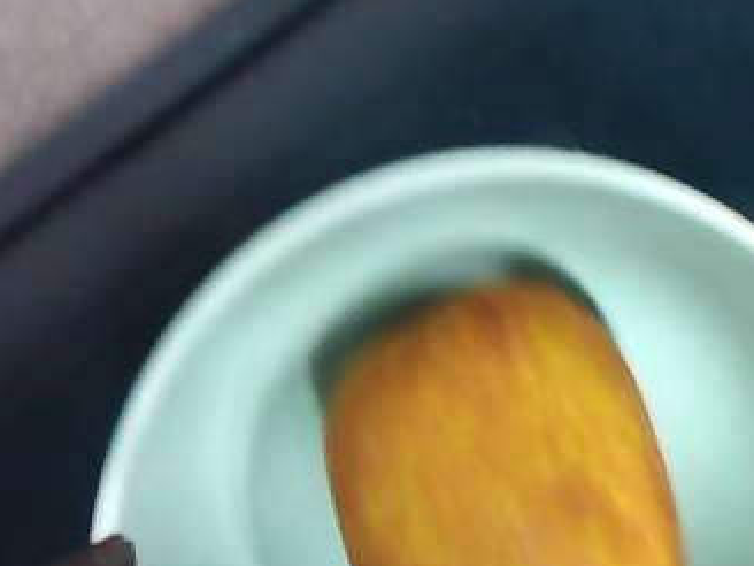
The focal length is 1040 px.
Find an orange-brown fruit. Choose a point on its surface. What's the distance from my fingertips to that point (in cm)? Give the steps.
Where the fingertips would meet: pixel (536, 558), depth ≈ 12.3 cm
Orange-brown fruit: pixel (506, 523), depth ≈ 16.0 cm
Forward = object depth - fingertip depth = 16.0 - 12.3 = 3.7 cm
Right of the fingertips ≈ -0.4 cm
Down from the fingertips ≈ 0.3 cm
Distance = √(forward² + right² + down²) = √(3.7² + (-0.4)² + 0.3²) = 3.7 cm
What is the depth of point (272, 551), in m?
0.195
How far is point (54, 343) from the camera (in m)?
0.202
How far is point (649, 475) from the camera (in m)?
0.170
